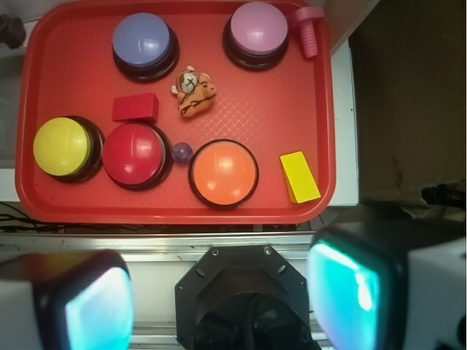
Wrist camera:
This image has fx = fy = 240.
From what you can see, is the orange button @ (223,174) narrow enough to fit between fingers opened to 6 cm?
No
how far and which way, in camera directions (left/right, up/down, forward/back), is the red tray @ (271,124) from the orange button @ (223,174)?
Right 6.1 cm, up 6.5 cm and forward 3.8 cm
